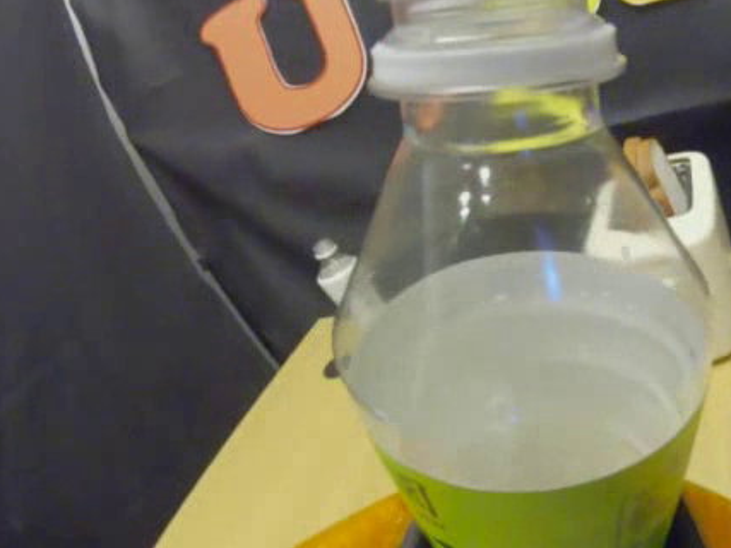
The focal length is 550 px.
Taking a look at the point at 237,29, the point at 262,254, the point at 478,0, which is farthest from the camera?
the point at 262,254

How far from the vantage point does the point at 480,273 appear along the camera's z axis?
78 mm

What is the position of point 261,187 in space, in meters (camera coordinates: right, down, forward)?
(-0.196, -0.173, 0.978)

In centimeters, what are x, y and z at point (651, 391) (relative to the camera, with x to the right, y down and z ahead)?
(4.2, 2.1, 7.4)

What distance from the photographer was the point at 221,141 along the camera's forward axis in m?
0.966

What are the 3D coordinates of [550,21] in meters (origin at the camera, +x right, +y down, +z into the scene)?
(0.024, -0.042, 0.068)

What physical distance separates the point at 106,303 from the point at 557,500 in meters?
1.068

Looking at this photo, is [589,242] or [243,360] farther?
[243,360]

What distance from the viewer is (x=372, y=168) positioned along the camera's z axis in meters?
0.864

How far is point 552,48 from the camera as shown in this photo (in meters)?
0.068

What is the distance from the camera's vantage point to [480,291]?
0.257ft

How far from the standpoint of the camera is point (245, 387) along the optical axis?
1.187 metres

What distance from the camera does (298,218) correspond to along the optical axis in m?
0.976

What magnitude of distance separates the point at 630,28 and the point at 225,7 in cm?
66.7

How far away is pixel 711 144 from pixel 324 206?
0.621 meters

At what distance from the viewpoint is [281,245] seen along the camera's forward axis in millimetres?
1036

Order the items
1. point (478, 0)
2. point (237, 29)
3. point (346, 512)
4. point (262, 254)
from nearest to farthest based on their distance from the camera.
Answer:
point (478, 0) → point (346, 512) → point (237, 29) → point (262, 254)

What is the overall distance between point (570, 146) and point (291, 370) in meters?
0.861

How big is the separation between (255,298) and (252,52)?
22.12 inches

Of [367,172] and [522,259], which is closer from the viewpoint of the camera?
[522,259]

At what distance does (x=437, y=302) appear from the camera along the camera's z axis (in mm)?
81

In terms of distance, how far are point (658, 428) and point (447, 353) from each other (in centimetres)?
3.6
